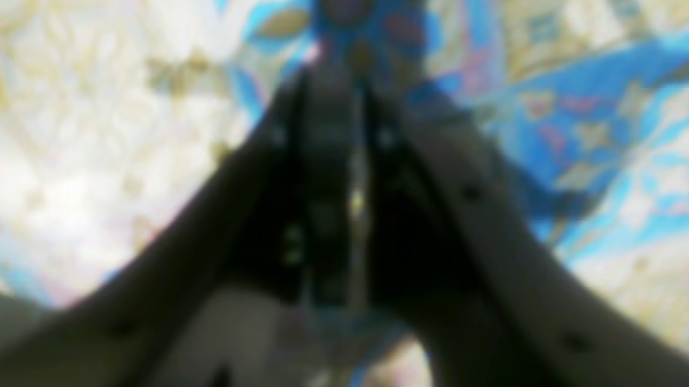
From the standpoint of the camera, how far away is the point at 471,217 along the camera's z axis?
77 mm

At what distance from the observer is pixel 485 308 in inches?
2.64

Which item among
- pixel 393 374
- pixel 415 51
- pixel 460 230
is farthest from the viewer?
pixel 393 374

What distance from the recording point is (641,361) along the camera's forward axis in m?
0.055

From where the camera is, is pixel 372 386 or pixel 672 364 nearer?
pixel 672 364

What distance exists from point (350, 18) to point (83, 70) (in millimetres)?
84

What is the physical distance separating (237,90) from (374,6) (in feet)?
0.168

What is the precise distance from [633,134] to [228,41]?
0.149 metres

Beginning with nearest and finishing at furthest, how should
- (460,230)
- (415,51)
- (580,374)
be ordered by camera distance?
(580,374) → (460,230) → (415,51)

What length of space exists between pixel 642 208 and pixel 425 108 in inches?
4.05

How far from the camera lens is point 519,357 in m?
0.060

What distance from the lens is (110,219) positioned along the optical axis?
7.85 inches

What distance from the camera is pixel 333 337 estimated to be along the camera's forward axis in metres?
0.237

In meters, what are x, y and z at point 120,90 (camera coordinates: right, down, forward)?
(-0.070, -0.033, 0.177)

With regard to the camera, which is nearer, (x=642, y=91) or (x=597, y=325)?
(x=597, y=325)

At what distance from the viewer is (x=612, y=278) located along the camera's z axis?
0.798ft

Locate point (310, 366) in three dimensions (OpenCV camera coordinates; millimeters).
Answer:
(-14, 70, 243)

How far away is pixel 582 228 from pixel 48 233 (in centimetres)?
19.9

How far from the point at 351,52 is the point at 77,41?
84 millimetres

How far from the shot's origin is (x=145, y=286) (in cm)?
6.7

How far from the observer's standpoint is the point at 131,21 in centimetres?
16.6

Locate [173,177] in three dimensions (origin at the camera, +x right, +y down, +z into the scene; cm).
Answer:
(-5.8, -0.6, 19.4)
